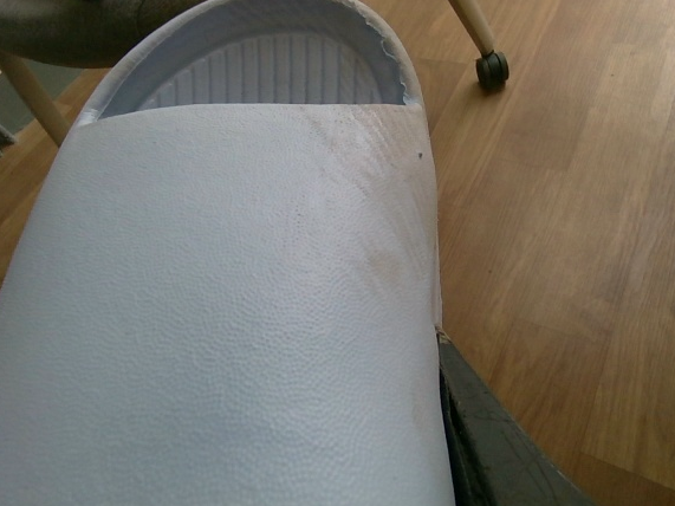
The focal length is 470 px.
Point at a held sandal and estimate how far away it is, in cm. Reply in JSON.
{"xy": [234, 272], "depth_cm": 6.3}
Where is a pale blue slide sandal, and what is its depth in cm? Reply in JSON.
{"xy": [222, 306], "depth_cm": 6.2}
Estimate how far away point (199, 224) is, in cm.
6.6
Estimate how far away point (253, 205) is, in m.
0.07
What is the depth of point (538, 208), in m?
0.63
